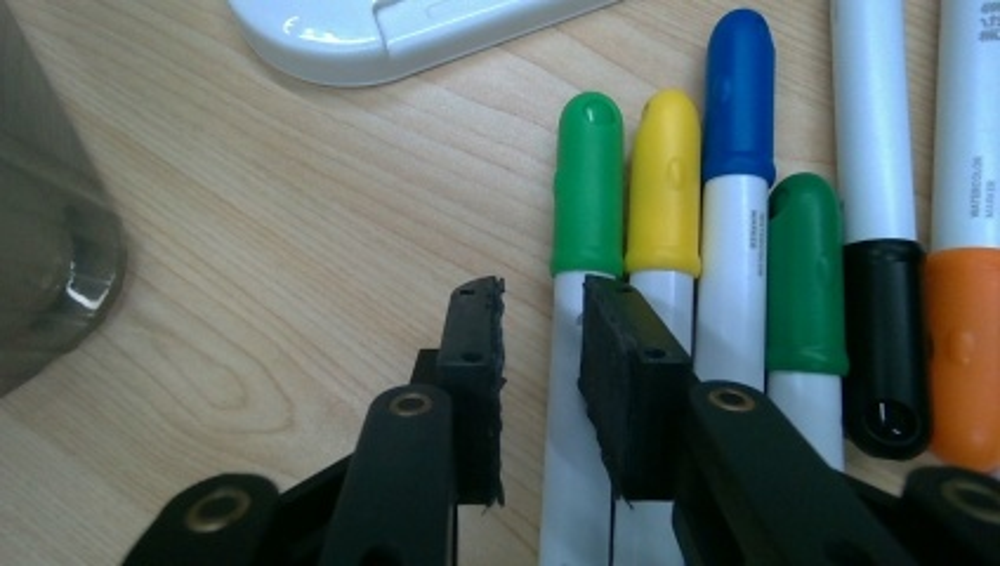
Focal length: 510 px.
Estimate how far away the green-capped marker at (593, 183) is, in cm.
12.4
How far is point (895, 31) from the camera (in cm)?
12.6
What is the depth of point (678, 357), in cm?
7.2
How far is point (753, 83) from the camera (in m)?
0.124
